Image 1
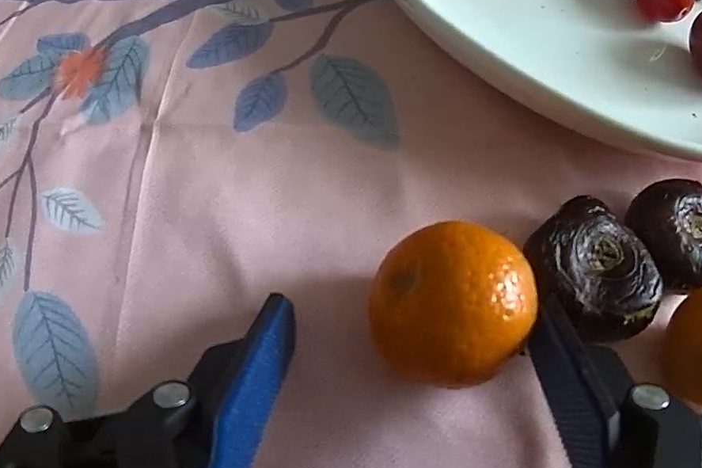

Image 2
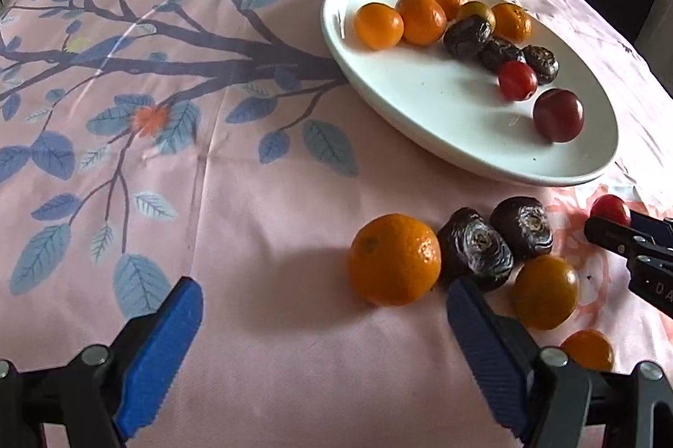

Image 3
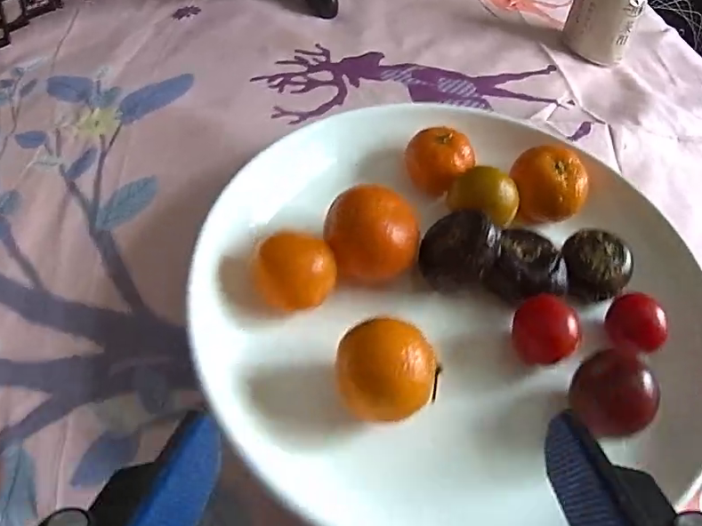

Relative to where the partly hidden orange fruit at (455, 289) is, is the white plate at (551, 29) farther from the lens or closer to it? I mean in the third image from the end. Farther.
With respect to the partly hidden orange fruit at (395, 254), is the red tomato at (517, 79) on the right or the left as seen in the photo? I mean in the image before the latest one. Right.
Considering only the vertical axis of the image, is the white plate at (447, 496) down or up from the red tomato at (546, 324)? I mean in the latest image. Down.
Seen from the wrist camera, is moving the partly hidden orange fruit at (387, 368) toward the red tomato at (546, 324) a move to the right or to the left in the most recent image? Right.
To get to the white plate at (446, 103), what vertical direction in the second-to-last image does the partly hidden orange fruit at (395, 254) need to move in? Up.
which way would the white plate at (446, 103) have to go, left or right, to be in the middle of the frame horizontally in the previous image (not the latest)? Left.
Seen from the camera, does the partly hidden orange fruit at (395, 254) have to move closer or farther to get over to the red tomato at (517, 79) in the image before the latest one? Farther.
